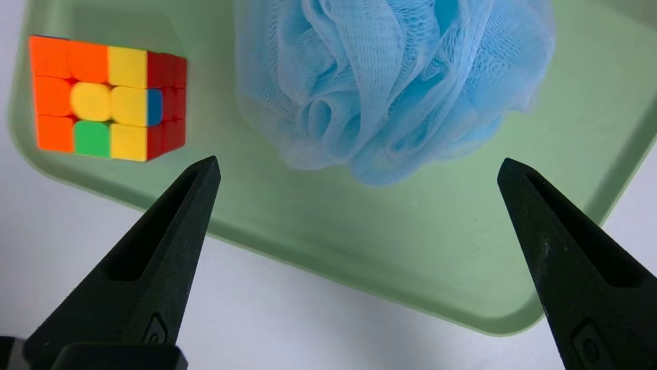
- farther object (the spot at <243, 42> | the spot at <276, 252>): the spot at <276, 252>
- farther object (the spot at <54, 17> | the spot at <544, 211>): the spot at <54, 17>
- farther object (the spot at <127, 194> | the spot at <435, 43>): the spot at <127, 194>
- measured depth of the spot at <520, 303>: 0.27 m
